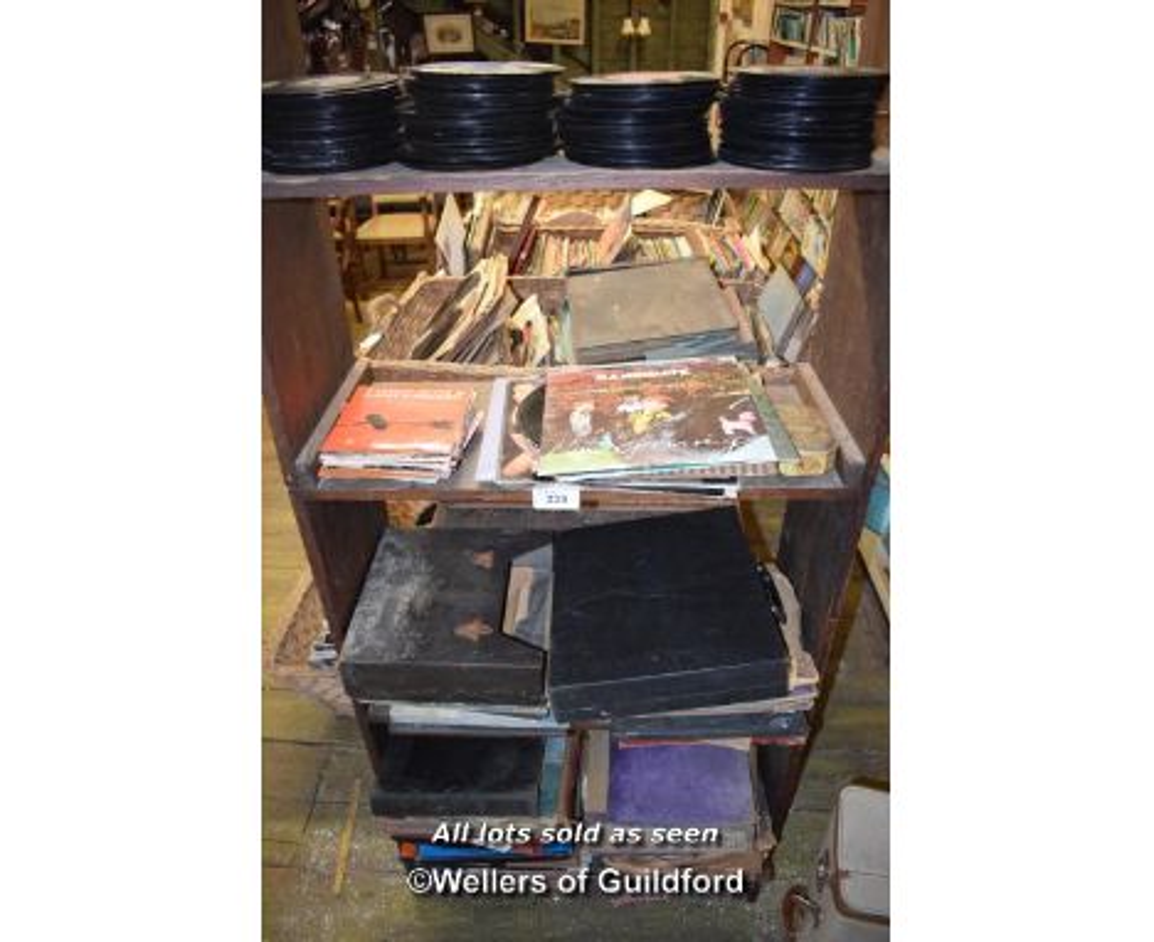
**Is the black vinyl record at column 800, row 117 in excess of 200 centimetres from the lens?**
Nope.

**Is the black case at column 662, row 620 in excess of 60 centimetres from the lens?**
Yep.

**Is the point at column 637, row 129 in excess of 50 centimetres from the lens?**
Yep.

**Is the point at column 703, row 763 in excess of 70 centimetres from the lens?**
Yep.

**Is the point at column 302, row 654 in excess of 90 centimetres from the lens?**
Yep.

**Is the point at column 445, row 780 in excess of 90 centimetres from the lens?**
Yep.

